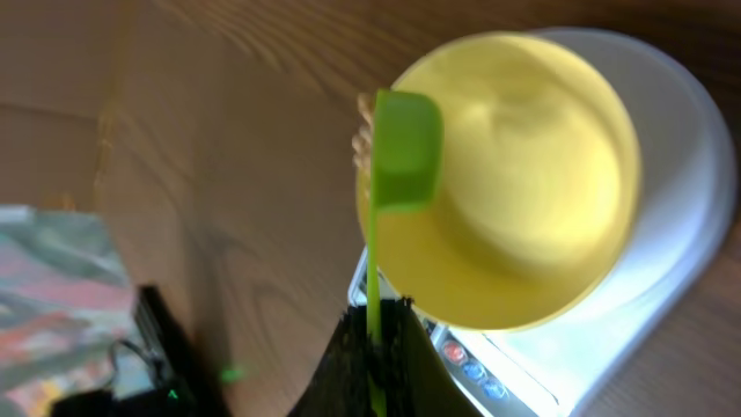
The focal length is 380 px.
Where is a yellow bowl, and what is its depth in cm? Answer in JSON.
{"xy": [498, 256], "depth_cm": 18.4}
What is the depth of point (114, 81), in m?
0.718
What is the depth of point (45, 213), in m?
0.764
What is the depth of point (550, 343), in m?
0.186
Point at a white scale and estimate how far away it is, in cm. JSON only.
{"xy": [544, 366], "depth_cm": 18.8}
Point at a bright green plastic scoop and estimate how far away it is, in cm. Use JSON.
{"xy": [408, 119], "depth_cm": 12.4}
